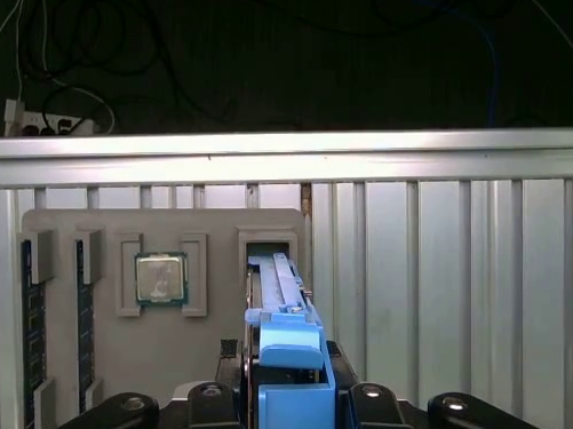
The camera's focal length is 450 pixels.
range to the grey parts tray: 33.0 cm.
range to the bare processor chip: 31.8 cm.
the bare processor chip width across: 3.6 cm.
